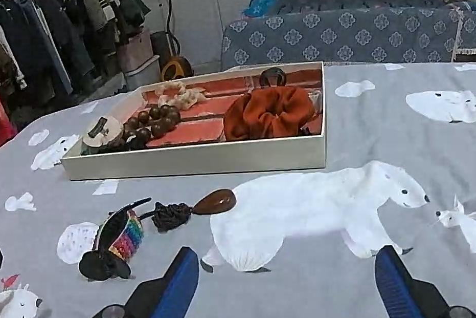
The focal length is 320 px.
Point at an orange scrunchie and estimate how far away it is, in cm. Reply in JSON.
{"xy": [273, 110], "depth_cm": 33.6}
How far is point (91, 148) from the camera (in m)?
0.37
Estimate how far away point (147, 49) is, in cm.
291.5
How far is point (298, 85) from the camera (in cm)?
49.3
